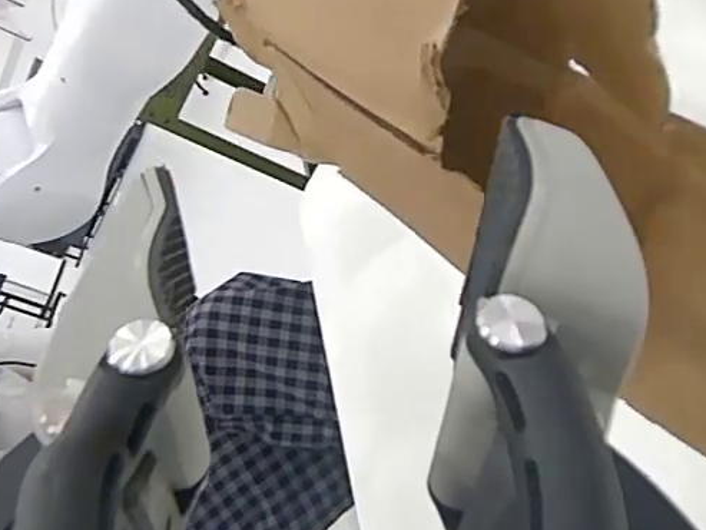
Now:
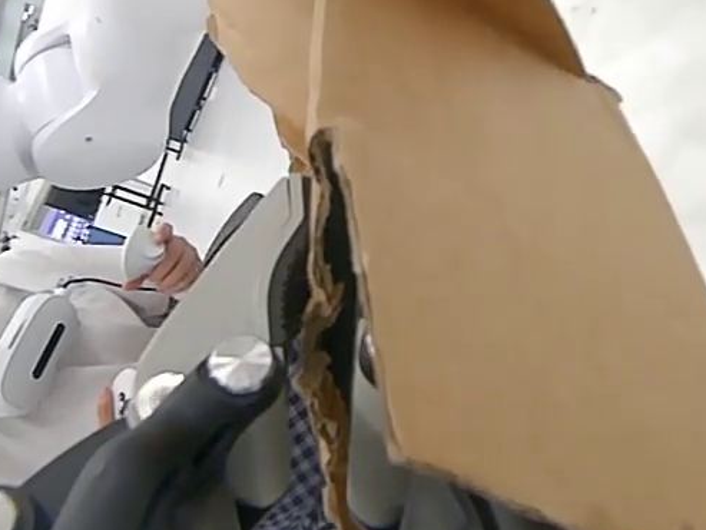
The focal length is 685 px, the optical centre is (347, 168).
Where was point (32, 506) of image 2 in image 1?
on the gripper
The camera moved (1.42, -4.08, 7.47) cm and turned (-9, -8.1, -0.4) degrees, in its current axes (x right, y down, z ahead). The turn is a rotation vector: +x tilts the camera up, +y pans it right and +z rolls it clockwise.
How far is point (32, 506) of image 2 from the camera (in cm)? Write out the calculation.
Same point in image 1: it moves with the camera, so can't triangulate
Depth ≈ 7.2 cm
